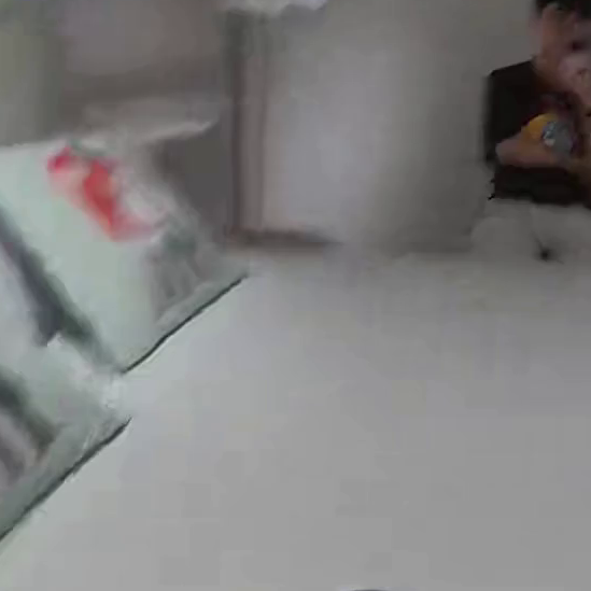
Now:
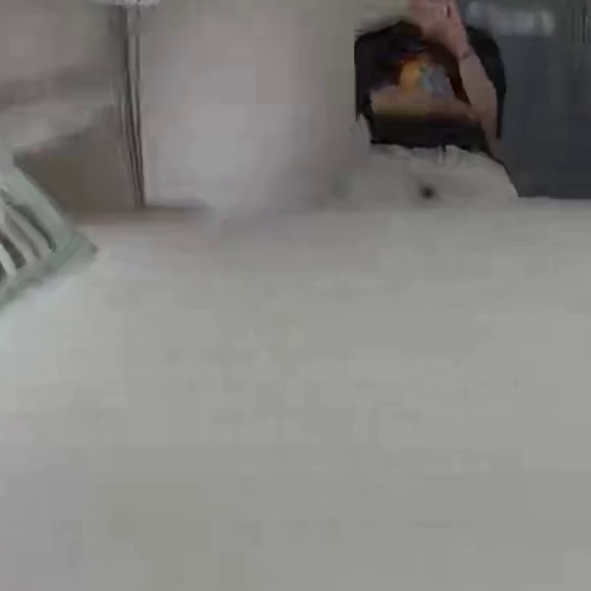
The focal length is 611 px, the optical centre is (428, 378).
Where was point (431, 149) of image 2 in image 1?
[556, 206]
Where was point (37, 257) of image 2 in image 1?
[192, 287]
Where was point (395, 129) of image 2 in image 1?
[521, 181]
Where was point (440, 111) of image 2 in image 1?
[563, 165]
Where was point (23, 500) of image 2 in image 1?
[255, 553]
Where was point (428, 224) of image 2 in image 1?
[551, 286]
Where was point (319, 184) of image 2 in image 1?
[429, 222]
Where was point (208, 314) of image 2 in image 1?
[385, 371]
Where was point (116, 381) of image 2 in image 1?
[316, 436]
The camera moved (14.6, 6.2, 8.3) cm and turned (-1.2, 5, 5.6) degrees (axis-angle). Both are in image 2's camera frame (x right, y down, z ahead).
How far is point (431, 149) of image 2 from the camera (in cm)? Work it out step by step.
Same point in image 1: (556, 206)
Lens distortion: too large to triangulate
Depth by eye ≈ 158.5 cm
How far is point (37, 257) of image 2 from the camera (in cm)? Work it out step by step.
Same point in image 1: (192, 287)
Lens distortion: too large to triangulate
Depth by eye ≈ 84.6 cm
